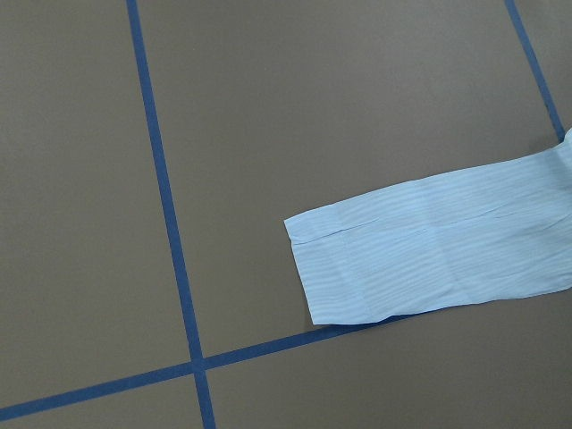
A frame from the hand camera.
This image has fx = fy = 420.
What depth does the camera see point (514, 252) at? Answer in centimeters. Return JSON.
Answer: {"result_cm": 39.2}
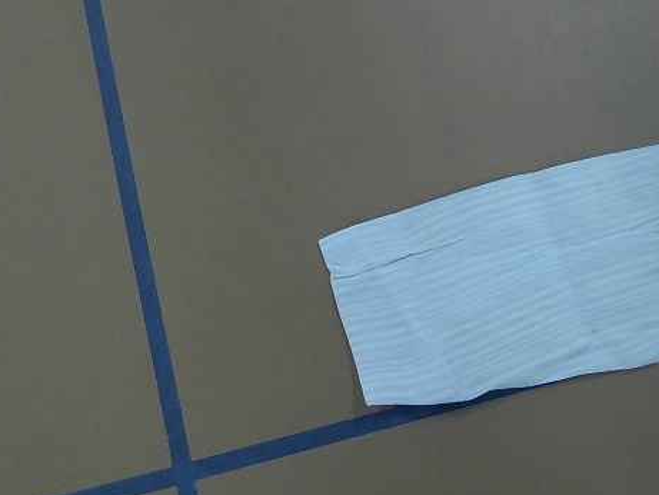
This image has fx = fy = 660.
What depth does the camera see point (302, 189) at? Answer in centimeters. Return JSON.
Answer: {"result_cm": 39.1}
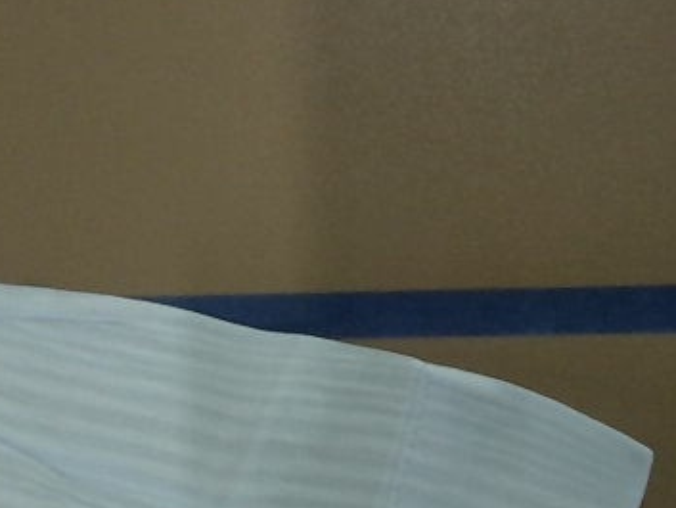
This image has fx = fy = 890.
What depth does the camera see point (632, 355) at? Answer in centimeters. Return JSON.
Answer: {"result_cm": 17.8}
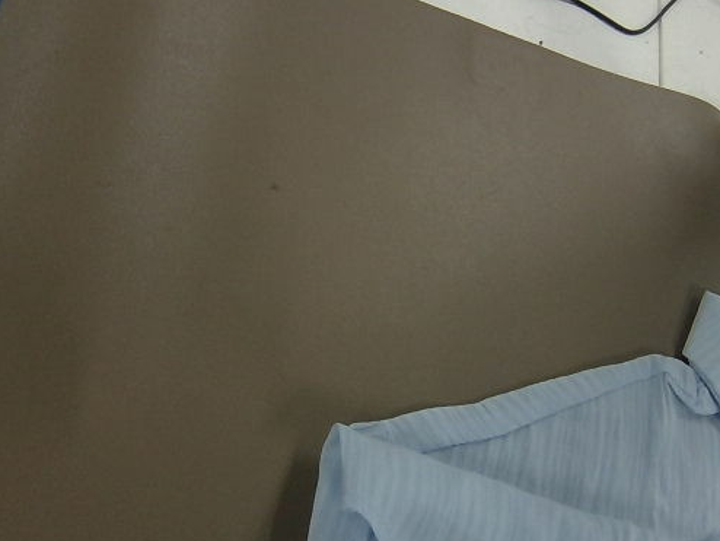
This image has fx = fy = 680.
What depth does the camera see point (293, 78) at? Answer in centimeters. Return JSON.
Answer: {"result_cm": 29.3}
